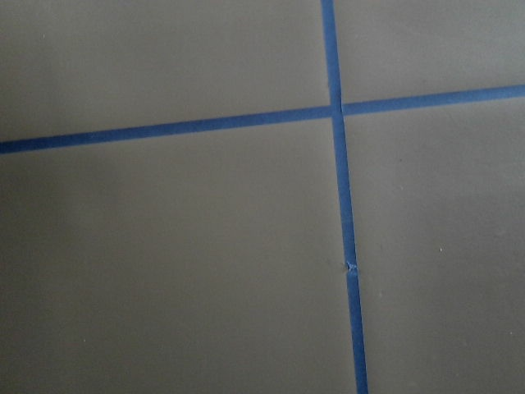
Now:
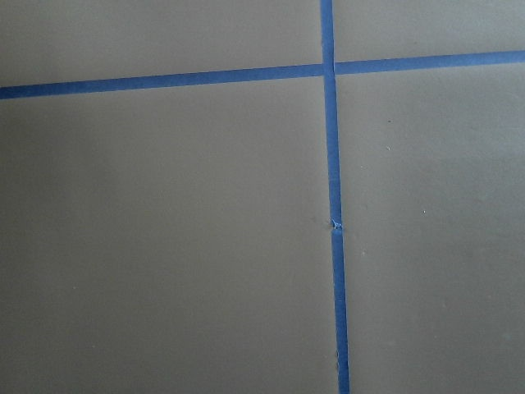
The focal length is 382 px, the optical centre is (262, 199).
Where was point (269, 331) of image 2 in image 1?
[286, 378]
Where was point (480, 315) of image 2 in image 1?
[501, 352]
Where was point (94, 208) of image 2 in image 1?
[103, 260]
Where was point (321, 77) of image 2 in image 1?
[329, 119]
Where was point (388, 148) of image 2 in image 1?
[401, 187]
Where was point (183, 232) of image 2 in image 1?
[194, 281]
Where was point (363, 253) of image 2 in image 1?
[380, 294]
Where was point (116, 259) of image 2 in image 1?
[126, 311]
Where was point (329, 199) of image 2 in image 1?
[342, 241]
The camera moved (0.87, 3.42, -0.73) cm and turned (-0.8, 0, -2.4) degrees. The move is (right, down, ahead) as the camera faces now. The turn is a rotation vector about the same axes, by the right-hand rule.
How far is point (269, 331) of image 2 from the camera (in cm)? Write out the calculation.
In image 1: (286, 378)
Lens distortion: small
With the camera's turn undone = (286, 378) rotated by (0.8, 0, 2.4) degrees = (278, 372)
Shift in y = 372 − 331 = 41 px
Pixels from centre = 372 − 199 = 173 px
Depth = (focal length × move down − pixels from centre × move ahead) / shift = (382 × 3.42 − 173 × (-0.73)) / 41 = (1306.44 − (-126.29)) / 41 = 1432.73 / 41 = 34.9 cm
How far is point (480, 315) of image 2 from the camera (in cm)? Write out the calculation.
In image 1: (501, 352)
Lens distortion: small
With the camera's turn undone = (501, 352) rotated by (0.8, 0, 2.4) degrees = (493, 356)
Shift in y = 356 − 315 = 41 px
Pixels from centre = 356 − 199 = 157 px
Depth = (focal length × move down − pixels from centre × move ahead) / shift = (382 × 3.42 − 157 × (-0.73)) / 41 = (1306.44 − (-114.61)) / 41 = 1421.05 / 41 = 34.7 cm
